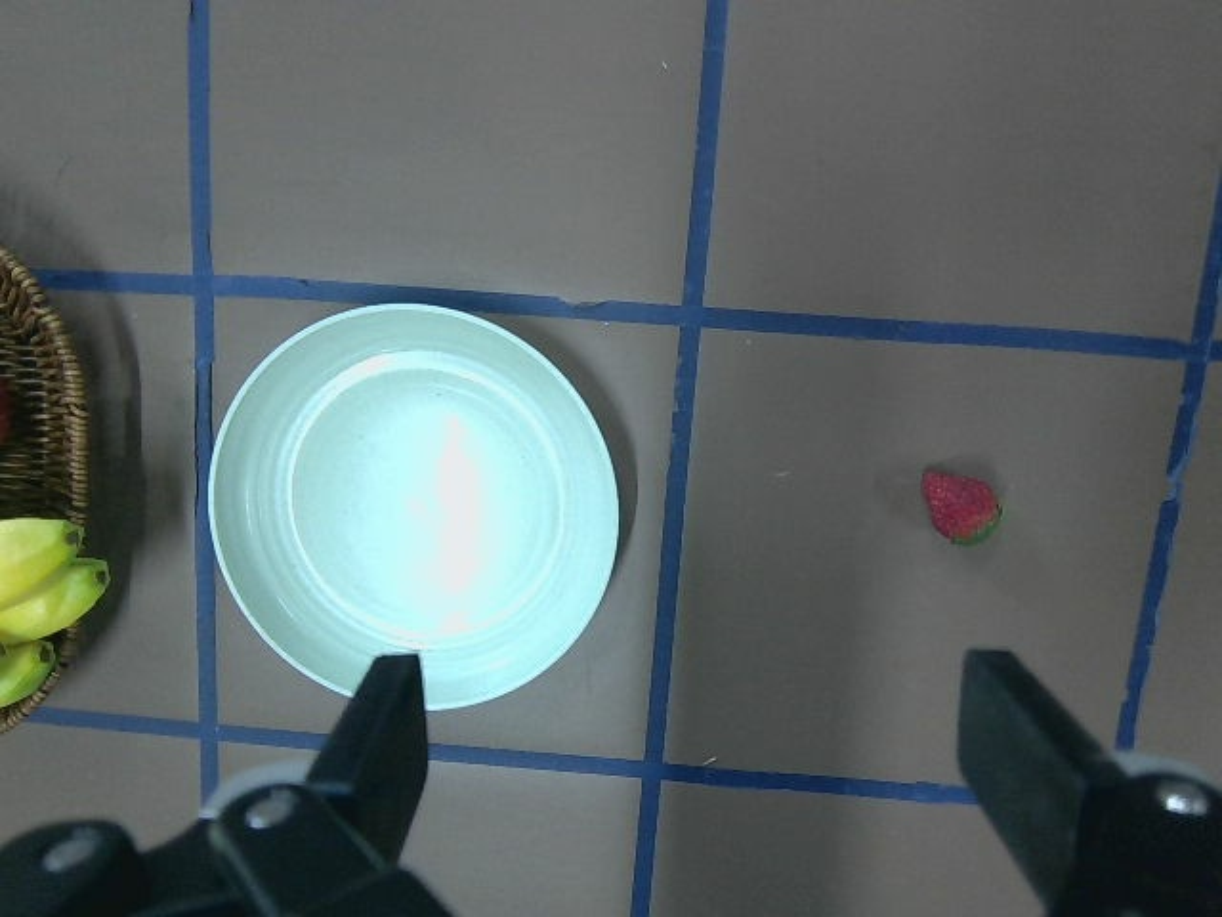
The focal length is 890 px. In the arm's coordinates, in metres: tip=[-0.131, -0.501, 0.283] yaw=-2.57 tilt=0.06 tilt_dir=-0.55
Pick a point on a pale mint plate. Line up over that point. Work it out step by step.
Pale mint plate: at (413, 478)
Spot straight below the gripper: (677, 446)
Error right in the image ≈ -0.130 m
Error up in the image ≈ -0.013 m
Image right, in the arm's axes = (cos(yaw), sin(yaw)) = (cos(-2.57), sin(-2.57)) = (-0.841, -0.541)
Image up, in the arm's axes = (-sin(yaw), cos(yaw)) = (0.541, -0.841)
Move = error right * image right + error up * image up = -0.130 * (-0.841, -0.541) + (-0.013) * (0.541, -0.841) = (0.102, 0.081) m
Goal = tip + move = (-0.131, -0.501) + (0.102, 0.081) = (-0.029, -0.420) m
Length of the move = sqrt(0.102^2 + 0.081^2) = 0.130 m
Lined up to begin with (within 0.02 m)? 0.130 >= 0.02, so no
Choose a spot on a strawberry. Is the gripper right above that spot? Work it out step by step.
Strawberry: at (965, 511)
Spot straight below the gripper: (677, 446)
Error right in the image ≈ 0.132 m
Error up in the image ≈ -0.028 m
Image right, in the arm's axes = (cos(yaw), sin(yaw)) = (cos(-2.57), sin(-2.57)) = (-0.841, -0.541)
Image up, in the arm's axes = (-sin(yaw), cos(yaw)) = (0.541, -0.841)
Move = error right * image right + error up * image up = 0.132 * (-0.841, -0.541) + (-0.028) * (0.541, -0.841) = (-0.126, -0.048) m
Goal = tip + move = (-0.131, -0.501) + (-0.126, -0.048) = (-0.257, -0.549) m
Length of the move = sqrt((-0.126)^2 + (-0.048)^2) = 0.135 m
Lined up (within 0.02 m)? 0.135 >= 0.02, so no
